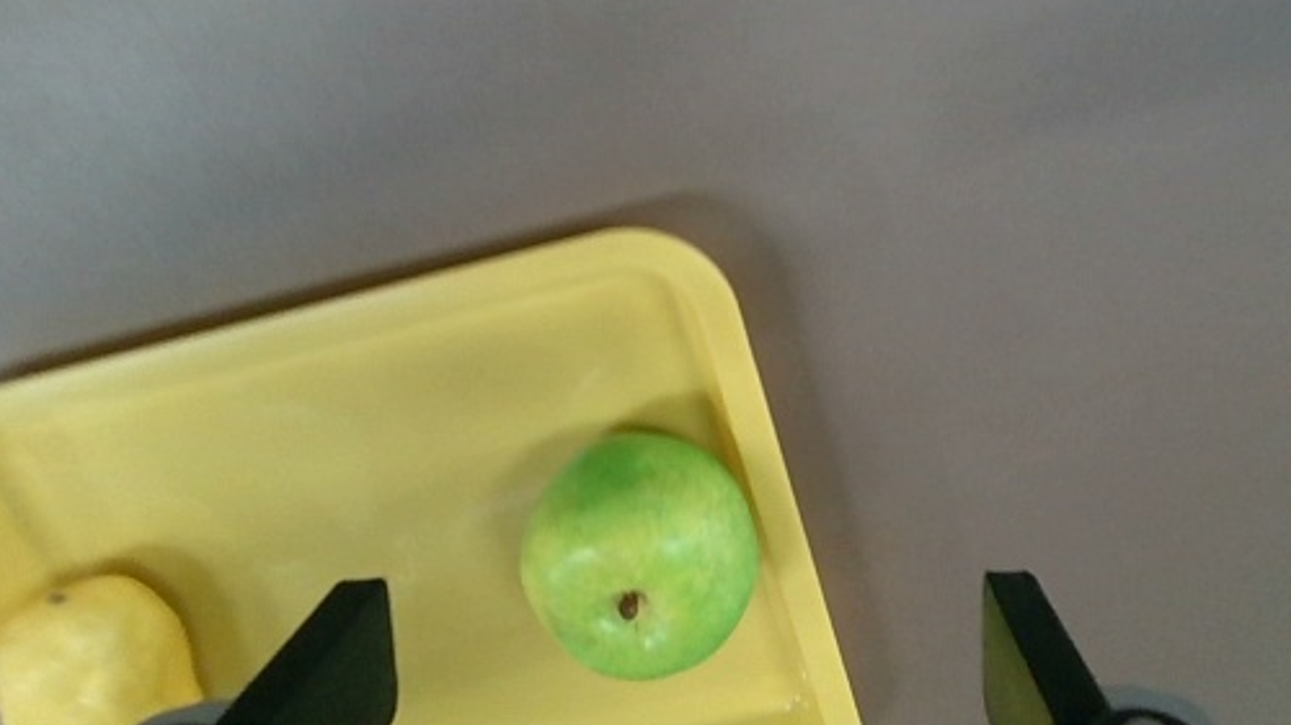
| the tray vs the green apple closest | The green apple. |
